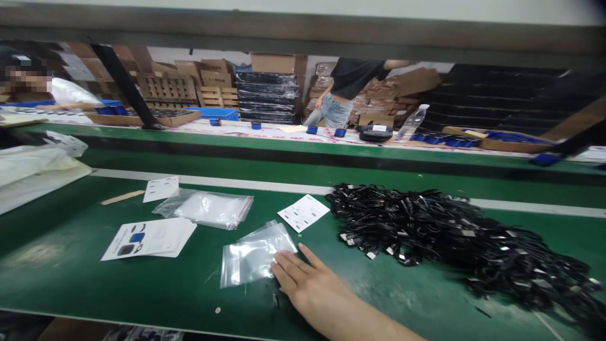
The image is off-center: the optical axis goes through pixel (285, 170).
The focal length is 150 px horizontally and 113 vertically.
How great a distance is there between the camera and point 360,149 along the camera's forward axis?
2.281ft

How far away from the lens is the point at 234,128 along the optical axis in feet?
2.838

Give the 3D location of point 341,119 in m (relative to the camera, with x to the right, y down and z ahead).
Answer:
(0.533, -0.644, 1.415)

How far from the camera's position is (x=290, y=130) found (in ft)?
2.926

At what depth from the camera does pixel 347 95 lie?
1.078 m

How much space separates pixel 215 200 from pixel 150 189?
203mm

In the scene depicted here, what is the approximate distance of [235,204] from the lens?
345 mm

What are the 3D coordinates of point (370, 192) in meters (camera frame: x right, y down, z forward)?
(0.216, 0.073, 0.378)

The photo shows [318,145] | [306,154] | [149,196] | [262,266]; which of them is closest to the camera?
[262,266]

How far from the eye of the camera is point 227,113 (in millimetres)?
1422

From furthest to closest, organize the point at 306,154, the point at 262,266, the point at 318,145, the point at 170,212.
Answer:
1. the point at 318,145
2. the point at 306,154
3. the point at 170,212
4. the point at 262,266

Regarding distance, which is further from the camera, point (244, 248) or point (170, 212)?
point (170, 212)

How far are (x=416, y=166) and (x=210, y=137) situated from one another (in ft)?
2.974

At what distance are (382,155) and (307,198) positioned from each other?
19.49 inches

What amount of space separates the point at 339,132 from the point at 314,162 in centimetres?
39.5

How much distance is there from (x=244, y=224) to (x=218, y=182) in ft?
0.610

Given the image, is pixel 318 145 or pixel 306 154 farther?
pixel 318 145

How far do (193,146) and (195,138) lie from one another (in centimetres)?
11.2

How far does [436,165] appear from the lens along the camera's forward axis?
1.944 feet

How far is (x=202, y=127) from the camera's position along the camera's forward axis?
33.86 inches

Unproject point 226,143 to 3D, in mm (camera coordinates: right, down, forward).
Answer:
(-265, -161, 661)

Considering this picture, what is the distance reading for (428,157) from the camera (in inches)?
25.66

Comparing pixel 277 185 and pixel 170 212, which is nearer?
pixel 170 212
